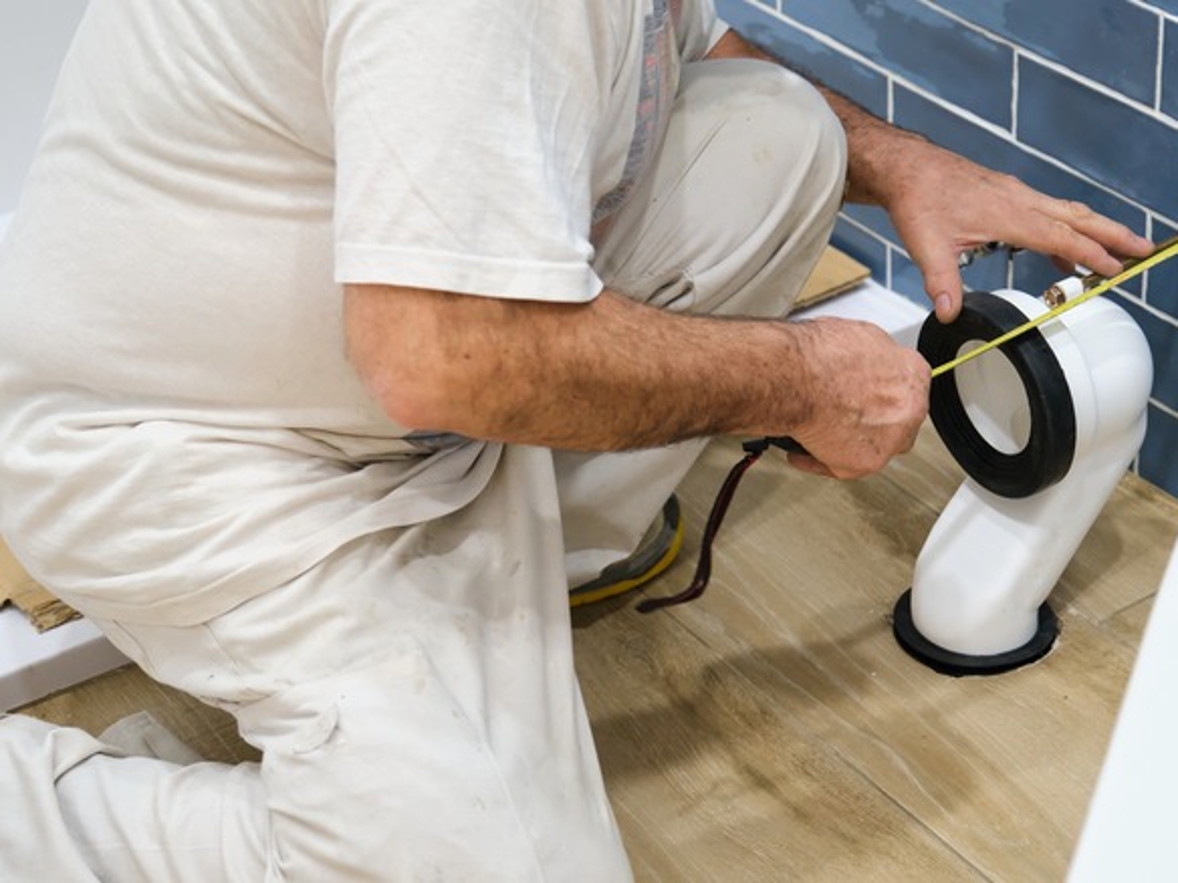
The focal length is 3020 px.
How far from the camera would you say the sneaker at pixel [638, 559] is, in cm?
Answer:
230.2
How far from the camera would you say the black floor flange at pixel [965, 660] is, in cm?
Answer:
217.9
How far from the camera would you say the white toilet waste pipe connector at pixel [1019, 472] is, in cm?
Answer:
208.9
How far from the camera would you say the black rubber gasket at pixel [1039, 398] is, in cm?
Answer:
203.0
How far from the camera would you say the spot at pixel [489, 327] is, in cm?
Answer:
174.3
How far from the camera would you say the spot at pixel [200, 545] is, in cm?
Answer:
191.8
